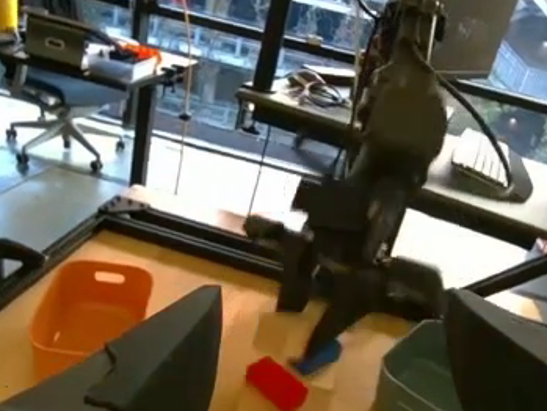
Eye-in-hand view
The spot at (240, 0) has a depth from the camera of 3.41 metres.
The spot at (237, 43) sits 3.46 metres from the camera.
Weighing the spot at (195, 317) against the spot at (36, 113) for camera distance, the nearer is the spot at (195, 317).
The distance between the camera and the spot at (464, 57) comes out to 1.18 metres.
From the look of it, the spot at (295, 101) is 1.21 metres from the camera.
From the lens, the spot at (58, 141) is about 3.32 metres away.
